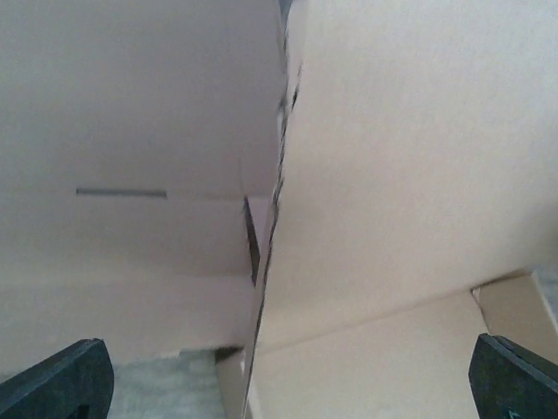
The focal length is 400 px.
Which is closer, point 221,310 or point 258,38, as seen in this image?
point 221,310

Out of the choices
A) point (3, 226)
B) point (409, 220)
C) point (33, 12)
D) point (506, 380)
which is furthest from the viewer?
point (33, 12)

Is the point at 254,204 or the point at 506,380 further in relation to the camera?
the point at 254,204

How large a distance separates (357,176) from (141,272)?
16.5 cm

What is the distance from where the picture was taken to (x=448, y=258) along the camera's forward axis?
0.265m

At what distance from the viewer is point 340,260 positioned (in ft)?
0.712

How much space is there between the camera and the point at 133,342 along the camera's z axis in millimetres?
246

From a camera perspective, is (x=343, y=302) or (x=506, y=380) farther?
(x=343, y=302)

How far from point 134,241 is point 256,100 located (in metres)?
0.168

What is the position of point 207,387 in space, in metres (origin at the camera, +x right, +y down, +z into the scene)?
(-0.046, 0.116, 0.257)

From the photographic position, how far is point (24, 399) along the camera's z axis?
6.6cm

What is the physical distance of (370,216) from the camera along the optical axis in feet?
0.662

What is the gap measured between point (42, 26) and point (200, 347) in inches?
10.63

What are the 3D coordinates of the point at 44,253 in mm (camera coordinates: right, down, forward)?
(-147, 28, 250)

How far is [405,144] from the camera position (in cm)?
18.0

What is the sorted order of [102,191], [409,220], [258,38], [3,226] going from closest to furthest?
[409,220] < [3,226] < [102,191] < [258,38]

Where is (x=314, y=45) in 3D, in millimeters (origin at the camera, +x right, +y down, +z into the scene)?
(12, -56, 136)

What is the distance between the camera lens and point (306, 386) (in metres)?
0.280

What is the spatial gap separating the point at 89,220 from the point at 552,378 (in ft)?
0.878

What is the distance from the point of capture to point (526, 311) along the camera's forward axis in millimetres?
329

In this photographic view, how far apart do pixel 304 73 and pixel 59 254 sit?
201mm

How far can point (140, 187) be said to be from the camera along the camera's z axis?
28.9 centimetres

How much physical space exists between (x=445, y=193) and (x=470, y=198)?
24mm
